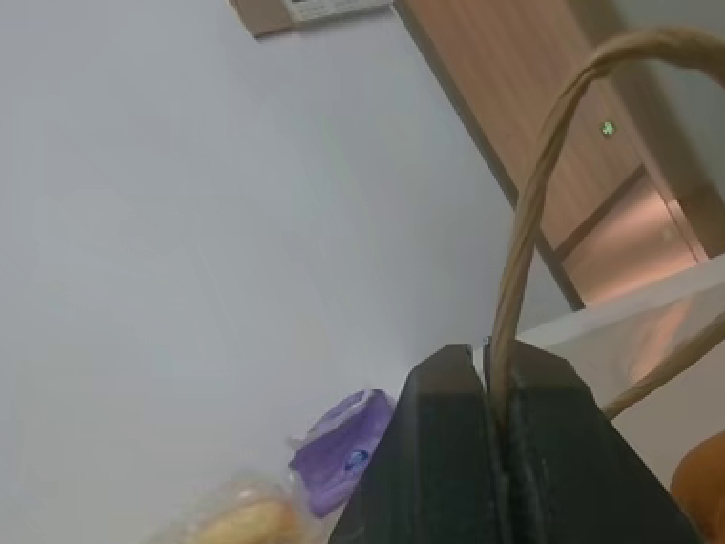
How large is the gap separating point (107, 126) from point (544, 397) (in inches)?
33.24

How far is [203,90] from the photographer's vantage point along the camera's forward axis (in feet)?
3.030

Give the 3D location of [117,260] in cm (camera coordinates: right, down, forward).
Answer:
(-25.5, -1.1, 80.8)

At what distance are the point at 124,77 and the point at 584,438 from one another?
88.1cm

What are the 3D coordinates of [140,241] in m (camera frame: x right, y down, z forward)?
(-0.236, -0.032, 0.827)

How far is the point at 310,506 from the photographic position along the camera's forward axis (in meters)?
0.711

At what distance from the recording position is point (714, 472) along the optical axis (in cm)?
28.9

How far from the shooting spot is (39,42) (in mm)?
837

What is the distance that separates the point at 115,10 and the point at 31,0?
86 millimetres

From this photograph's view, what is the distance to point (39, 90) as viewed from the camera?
0.827 meters

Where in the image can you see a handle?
[685, 48]

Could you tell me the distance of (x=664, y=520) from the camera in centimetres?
6.1

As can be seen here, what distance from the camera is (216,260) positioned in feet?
2.857

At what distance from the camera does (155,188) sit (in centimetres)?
85.2

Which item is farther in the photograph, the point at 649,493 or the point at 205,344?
the point at 205,344

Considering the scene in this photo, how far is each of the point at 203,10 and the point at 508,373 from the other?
956 mm
